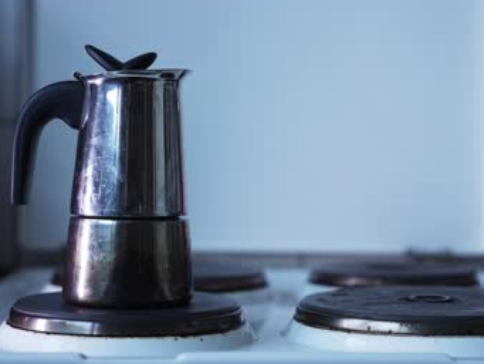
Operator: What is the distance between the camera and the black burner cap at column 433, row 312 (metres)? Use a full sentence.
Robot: Measured from the camera, the black burner cap at column 433, row 312 is 1.043 metres away.
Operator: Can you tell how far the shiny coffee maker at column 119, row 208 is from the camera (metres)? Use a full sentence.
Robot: The shiny coffee maker at column 119, row 208 has a depth from the camera of 1.043 metres.
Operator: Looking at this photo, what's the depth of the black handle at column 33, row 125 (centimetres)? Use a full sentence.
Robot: The camera is separated from the black handle at column 33, row 125 by 106.4 centimetres.
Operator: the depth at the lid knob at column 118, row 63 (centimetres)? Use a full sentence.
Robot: The lid knob at column 118, row 63 has a depth from the camera of 106.6 centimetres.
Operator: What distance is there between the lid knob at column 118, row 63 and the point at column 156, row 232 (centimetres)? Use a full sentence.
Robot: The estimated distance from the point at column 156, row 232 to the lid knob at column 118, row 63 is 11.4 centimetres.
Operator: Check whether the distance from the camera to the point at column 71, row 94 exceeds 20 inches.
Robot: yes
